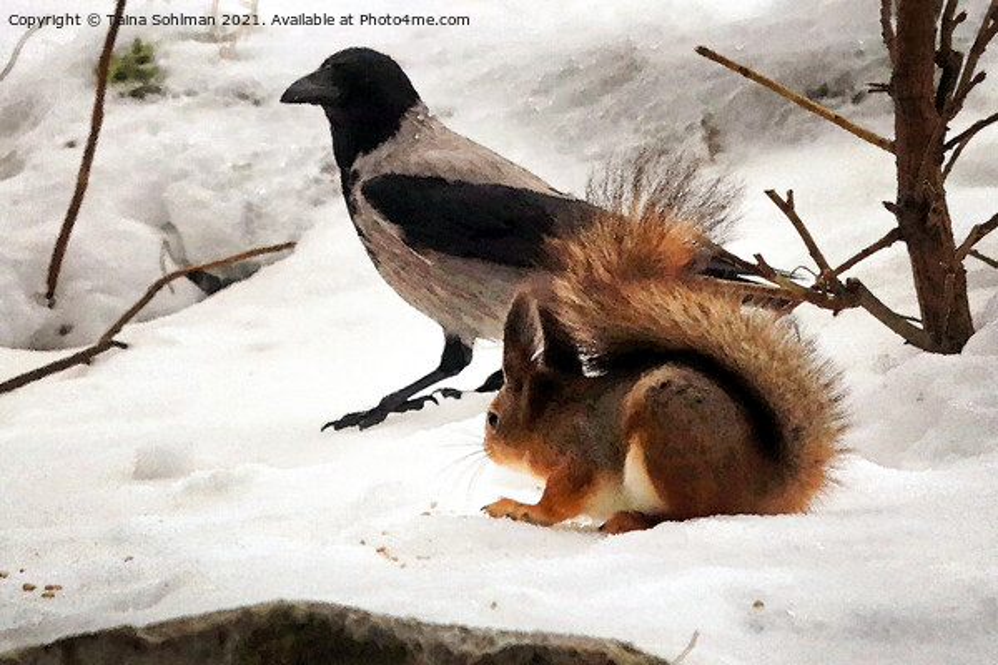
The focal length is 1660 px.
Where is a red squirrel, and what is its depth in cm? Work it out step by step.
Pixel: (656, 388)
Opposite edges: (506, 328), (832, 458)
Apparent span = sqrt((832 - 506)**2 + (458 - 328)**2) = 351 px
Real span ~ 21.9 cm
Depth = focal length * real span / apparent span = 1660 * 21.9 / 351 = 103.6 cm
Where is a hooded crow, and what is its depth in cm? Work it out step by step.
Pixel: (431, 211)
Opposite edges: (351, 49), (501, 381)
Apparent span = sqrt((501 - 351)**2 + (381 - 49)**2) = 364 px
Real span ~ 30.1 cm
Depth = focal length * real span / apparent span = 1660 * 30.1 / 364 = 137.3 cm
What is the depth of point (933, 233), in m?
1.268
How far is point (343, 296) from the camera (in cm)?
139.2
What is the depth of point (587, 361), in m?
1.081
